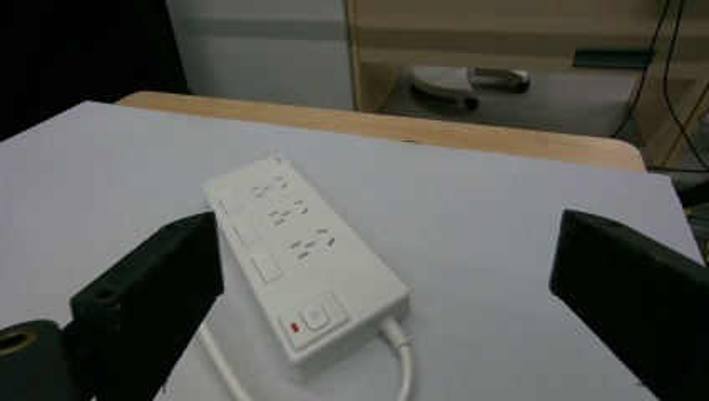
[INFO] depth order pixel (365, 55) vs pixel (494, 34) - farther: Pixel (365, 55)
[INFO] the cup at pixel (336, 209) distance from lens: Not in frame
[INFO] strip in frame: Yes
